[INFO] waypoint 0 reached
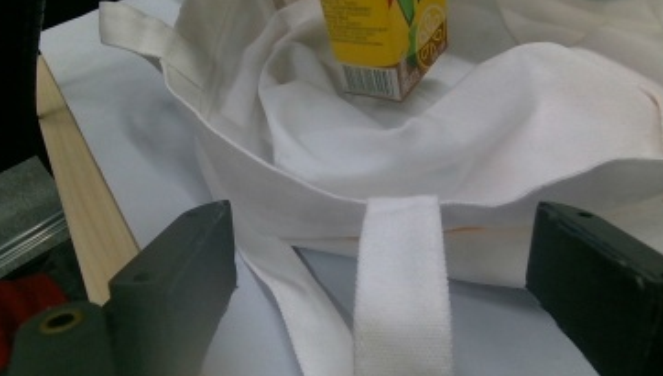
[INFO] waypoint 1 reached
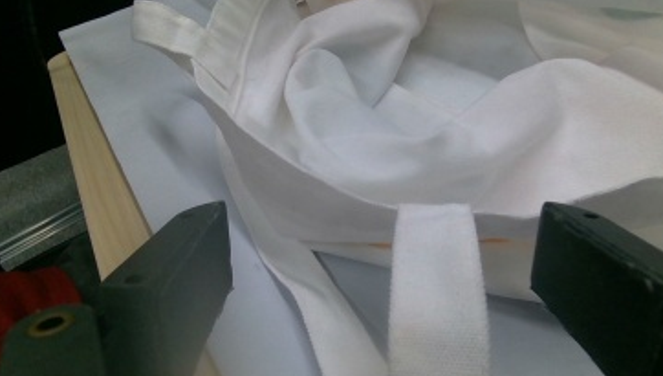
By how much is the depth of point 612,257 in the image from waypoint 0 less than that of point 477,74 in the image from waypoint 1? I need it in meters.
0.212
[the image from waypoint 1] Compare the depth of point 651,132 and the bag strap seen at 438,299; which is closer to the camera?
bag strap seen at 438,299
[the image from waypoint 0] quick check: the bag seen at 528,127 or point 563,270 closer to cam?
point 563,270
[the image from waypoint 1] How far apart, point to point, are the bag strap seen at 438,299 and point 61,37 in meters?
0.547
